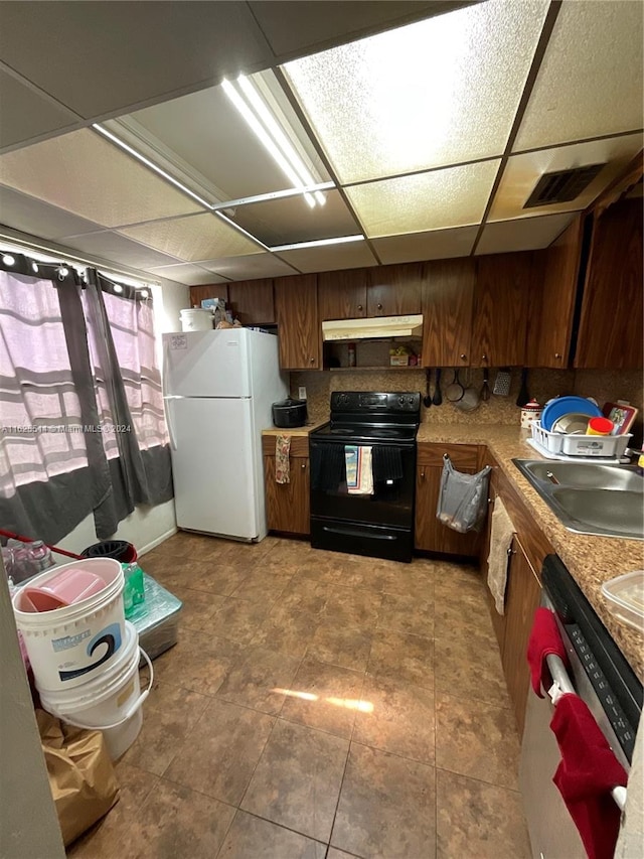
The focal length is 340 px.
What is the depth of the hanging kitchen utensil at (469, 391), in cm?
277.3
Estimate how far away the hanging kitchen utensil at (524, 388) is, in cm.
261.7
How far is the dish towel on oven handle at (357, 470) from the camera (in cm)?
243.6
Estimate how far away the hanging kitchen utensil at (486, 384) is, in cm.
273.2
